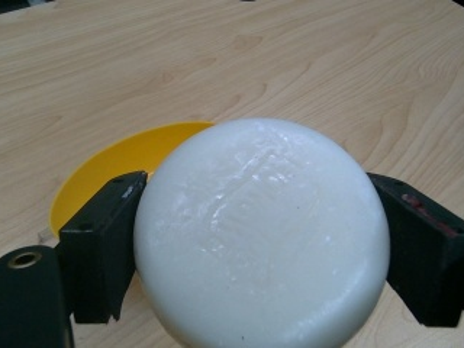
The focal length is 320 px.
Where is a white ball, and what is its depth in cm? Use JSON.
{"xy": [261, 228], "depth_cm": 7.3}
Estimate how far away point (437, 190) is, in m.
0.267
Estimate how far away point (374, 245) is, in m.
0.073
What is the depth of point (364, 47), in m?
0.367
